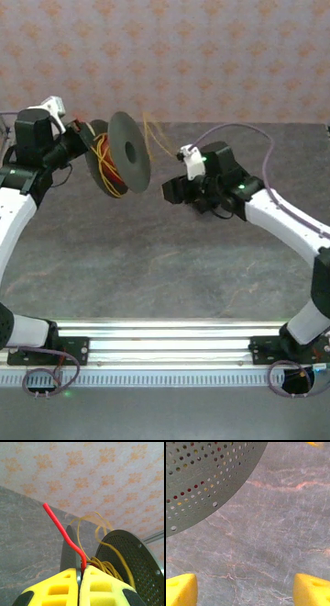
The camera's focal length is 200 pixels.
- How far forward is the flange at [168, 466], measured from the fingertips along where the gripper points, in meters?
- 0.028 metres
- In the camera's picture, would you move the gripper up or down to point at the flange at [168, 466]?
- up
- In image terms, is the flange at [168, 466] left of the end effector? Reply YES or NO.
- YES
